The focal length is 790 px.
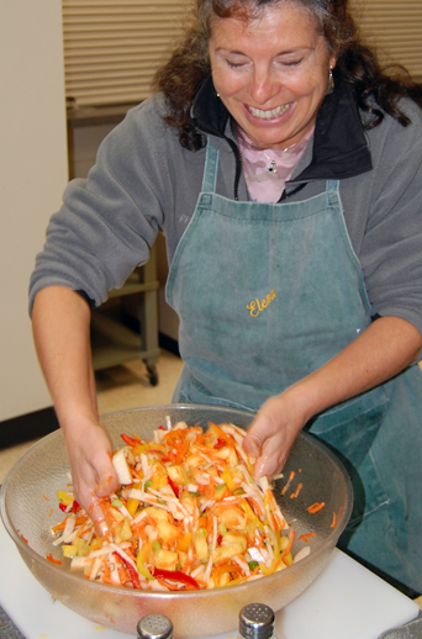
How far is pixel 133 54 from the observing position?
11.2 ft

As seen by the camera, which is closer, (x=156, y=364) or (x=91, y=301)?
(x=91, y=301)

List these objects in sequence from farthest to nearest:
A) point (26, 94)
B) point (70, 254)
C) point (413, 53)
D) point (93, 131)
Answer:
point (413, 53), point (93, 131), point (26, 94), point (70, 254)

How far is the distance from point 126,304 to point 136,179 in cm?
250

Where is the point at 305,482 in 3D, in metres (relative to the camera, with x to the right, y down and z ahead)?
(0.13, 0.23, 1.10)

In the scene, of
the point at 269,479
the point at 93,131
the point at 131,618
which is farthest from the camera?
the point at 93,131

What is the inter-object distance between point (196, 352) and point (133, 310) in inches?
94.8

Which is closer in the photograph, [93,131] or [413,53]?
[93,131]

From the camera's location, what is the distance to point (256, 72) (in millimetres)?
1154

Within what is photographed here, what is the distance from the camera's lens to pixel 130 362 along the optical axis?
360 centimetres

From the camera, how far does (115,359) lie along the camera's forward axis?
328cm

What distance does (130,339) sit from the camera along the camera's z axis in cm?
345

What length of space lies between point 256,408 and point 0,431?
172 centimetres

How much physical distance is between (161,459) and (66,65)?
2.55 meters

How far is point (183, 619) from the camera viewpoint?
2.77ft

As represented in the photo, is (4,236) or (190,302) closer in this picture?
(190,302)

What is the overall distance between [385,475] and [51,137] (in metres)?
1.66

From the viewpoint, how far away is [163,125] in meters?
1.37

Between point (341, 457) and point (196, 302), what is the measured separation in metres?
0.38

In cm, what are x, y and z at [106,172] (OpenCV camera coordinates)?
(-18, -25, 135)

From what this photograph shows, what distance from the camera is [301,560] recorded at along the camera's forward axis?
0.86 m

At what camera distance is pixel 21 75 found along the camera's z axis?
8.01ft

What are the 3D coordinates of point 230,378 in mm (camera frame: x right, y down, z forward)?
(34, 104, 1407)
